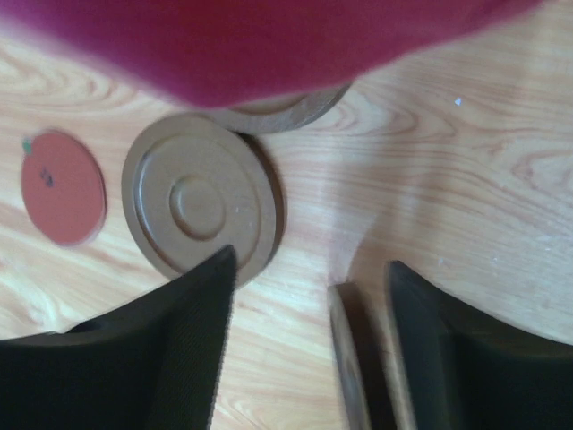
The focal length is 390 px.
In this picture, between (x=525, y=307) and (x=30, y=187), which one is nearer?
(x=525, y=307)

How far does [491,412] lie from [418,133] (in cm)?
14.4

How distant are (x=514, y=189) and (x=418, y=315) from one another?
10.4cm

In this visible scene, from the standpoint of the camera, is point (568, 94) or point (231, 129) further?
point (231, 129)

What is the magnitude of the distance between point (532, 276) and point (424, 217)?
2.28 inches

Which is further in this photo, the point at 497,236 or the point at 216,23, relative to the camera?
the point at 216,23

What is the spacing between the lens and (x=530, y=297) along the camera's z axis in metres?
0.179

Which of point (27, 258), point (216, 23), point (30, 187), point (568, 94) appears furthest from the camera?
point (27, 258)

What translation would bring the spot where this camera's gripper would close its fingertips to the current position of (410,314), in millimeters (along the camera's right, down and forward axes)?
(27, 10, -35)

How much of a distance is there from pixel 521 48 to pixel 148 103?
0.668ft

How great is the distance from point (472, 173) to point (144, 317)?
6.11 inches

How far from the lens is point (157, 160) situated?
24.1 centimetres

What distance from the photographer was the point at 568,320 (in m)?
0.175

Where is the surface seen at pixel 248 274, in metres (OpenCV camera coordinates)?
(-0.023, 0.036, 0.237)

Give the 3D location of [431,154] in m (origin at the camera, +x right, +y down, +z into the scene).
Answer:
(0.070, -0.029, 0.183)

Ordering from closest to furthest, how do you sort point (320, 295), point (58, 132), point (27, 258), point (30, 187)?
point (320, 295), point (58, 132), point (30, 187), point (27, 258)

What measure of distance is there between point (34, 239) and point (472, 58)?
336 mm

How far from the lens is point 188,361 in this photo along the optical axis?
3.87 inches

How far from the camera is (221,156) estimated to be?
0.220 m

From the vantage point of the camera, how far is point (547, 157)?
163 millimetres

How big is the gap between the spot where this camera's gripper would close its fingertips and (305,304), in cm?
9.0

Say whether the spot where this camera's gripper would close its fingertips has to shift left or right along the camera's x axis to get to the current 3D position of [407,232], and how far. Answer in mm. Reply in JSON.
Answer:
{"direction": "right", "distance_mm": 53}

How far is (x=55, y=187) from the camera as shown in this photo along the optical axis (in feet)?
0.965

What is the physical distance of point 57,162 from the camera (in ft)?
0.941

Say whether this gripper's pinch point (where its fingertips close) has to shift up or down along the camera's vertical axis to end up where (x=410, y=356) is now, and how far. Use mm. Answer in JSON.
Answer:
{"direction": "down", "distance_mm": 22}

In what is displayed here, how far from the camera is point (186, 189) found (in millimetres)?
239

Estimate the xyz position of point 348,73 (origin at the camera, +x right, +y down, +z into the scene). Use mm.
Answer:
(31, -70, 189)
